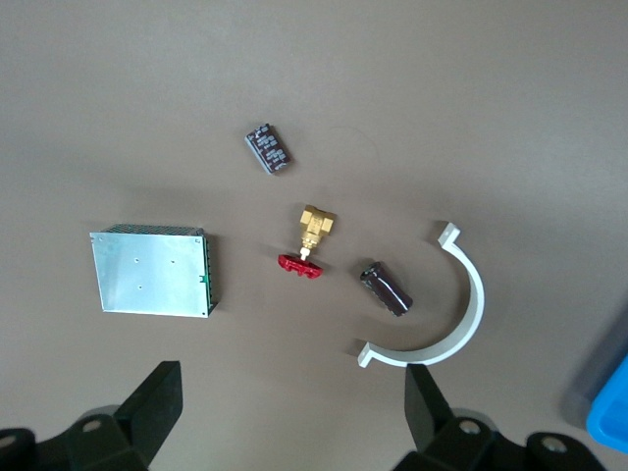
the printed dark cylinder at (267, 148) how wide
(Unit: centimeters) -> I'd put it at 2.9 centimeters.
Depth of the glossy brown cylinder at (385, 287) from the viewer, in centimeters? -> Its depth is about 42.3 centimeters.
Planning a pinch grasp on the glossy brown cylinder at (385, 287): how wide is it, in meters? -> That'd be about 0.028 meters.
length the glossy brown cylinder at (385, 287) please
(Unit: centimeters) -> It's about 6.6 centimeters long.
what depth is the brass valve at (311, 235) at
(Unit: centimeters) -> Close to 41.4 centimeters.
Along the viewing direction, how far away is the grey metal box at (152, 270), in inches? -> Roughly 16.8 inches from the viewpoint.
